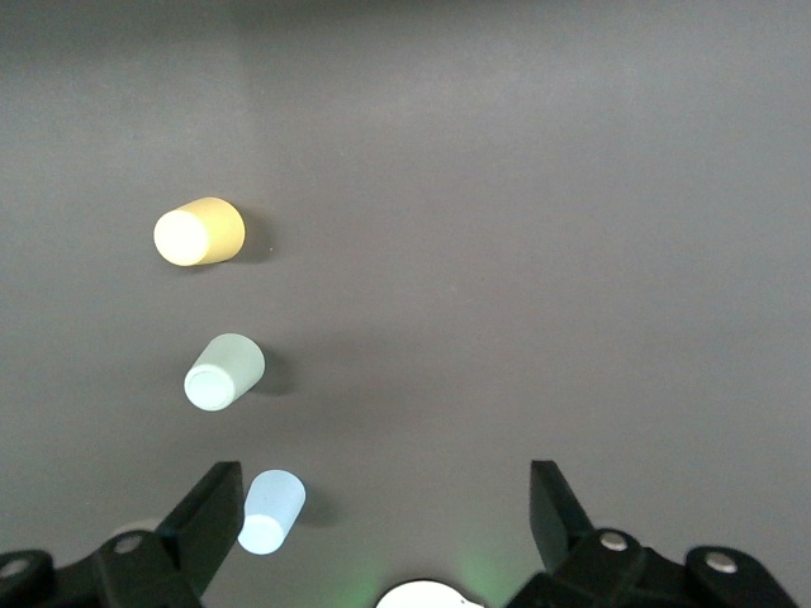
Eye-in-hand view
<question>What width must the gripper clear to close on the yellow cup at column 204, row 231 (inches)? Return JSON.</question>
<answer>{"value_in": 4.0}</answer>
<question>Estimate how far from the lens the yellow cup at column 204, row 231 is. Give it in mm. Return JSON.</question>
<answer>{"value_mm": 497}</answer>
